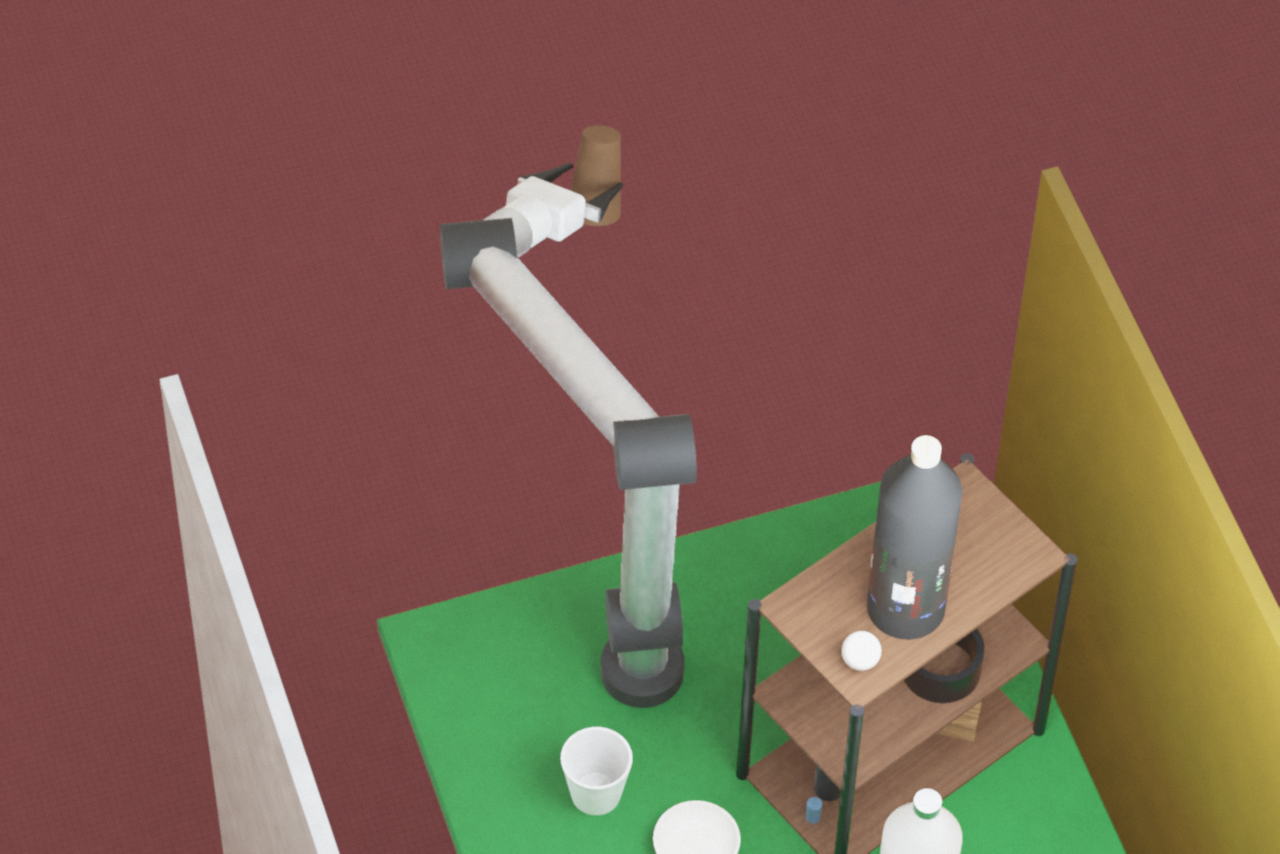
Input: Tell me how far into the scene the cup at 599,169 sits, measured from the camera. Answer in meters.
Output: 4.97 metres
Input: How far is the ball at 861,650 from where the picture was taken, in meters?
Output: 4.56 metres
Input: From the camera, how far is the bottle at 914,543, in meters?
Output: 4.46 metres
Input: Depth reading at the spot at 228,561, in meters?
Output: 4.41 metres
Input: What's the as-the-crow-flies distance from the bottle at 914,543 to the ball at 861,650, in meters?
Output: 0.17 metres
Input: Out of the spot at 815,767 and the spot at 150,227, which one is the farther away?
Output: The spot at 150,227
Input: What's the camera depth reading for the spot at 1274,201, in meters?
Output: 6.63 metres
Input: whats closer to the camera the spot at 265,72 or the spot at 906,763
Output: The spot at 906,763
